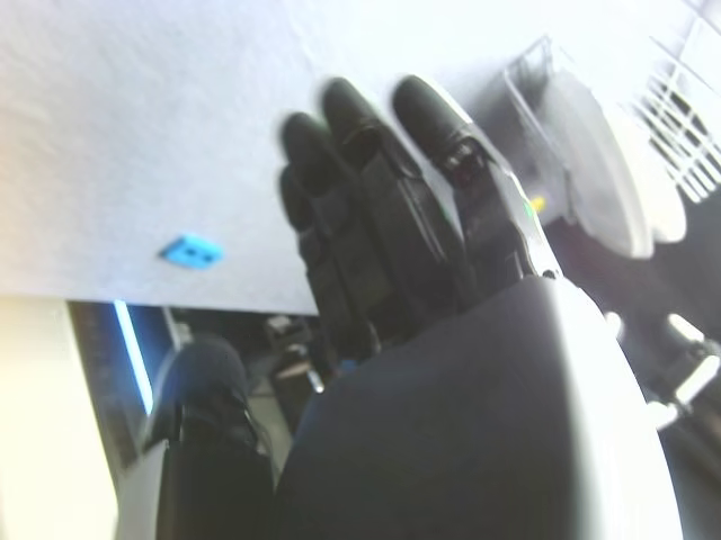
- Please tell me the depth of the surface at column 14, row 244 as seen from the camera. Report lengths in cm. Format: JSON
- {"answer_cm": 22.4}
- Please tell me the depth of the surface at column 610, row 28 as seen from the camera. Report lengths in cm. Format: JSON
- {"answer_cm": 31.6}
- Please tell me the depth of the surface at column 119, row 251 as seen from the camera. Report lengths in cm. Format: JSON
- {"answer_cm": 27.7}
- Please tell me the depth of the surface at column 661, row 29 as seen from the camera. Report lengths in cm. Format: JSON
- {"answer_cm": 35.5}
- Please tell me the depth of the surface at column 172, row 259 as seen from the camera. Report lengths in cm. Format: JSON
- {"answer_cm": 30.7}
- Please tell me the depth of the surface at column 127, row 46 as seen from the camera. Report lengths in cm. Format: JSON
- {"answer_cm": 16.4}
